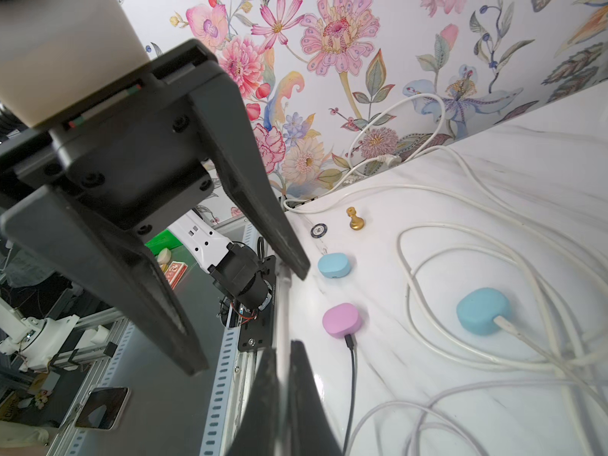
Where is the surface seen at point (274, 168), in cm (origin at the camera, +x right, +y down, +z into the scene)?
(-8.9, -15.9, 72.1)

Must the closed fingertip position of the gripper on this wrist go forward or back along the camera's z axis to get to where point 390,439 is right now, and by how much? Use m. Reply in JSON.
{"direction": "forward", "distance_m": 0.227}

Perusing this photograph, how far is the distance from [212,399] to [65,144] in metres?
0.491

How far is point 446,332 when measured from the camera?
369 mm

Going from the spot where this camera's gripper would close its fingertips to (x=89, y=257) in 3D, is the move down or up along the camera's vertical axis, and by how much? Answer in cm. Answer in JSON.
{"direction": "up", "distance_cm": 3.8}

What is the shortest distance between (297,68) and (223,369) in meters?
0.600

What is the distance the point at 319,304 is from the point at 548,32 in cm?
66.0

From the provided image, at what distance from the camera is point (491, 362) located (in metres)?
0.333

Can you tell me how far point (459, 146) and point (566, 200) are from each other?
213 mm

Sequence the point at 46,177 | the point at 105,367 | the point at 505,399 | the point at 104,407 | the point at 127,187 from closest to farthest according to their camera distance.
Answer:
the point at 46,177, the point at 127,187, the point at 505,399, the point at 104,407, the point at 105,367

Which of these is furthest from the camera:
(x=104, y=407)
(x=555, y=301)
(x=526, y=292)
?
(x=104, y=407)

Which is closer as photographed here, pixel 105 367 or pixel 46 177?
pixel 46 177

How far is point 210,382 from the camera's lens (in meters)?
0.468

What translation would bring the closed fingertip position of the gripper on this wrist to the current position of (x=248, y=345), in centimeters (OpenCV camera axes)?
(-9.6, 15.9, 38.3)

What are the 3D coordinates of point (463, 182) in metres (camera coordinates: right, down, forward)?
(0.297, -0.081, 0.521)

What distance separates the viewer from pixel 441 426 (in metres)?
0.313

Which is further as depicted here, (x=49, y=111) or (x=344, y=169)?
(x=344, y=169)

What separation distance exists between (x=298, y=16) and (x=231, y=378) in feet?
2.148

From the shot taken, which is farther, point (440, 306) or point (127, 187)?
point (440, 306)

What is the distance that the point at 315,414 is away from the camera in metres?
0.067

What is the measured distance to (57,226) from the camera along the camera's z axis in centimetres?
7.0

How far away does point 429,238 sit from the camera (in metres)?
0.475

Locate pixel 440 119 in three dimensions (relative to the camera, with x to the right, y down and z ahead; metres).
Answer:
(0.308, -0.234, 0.620)

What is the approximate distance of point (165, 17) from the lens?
47.4cm

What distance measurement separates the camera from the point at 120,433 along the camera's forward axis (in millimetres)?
478

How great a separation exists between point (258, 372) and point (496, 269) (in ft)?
1.394

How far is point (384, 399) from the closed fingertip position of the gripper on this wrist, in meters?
0.319
